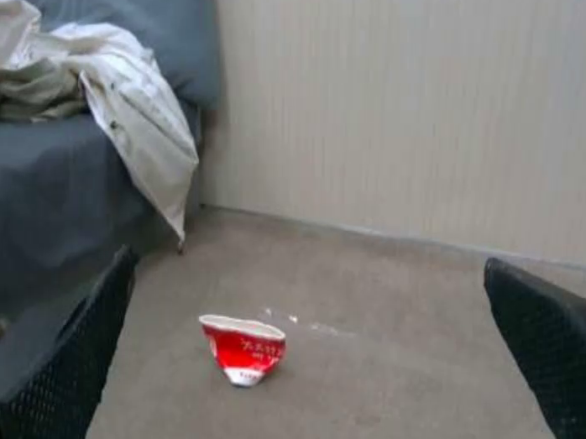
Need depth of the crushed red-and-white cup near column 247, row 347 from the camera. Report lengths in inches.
28.5 in.

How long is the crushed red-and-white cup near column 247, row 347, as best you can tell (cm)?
12.7 cm.

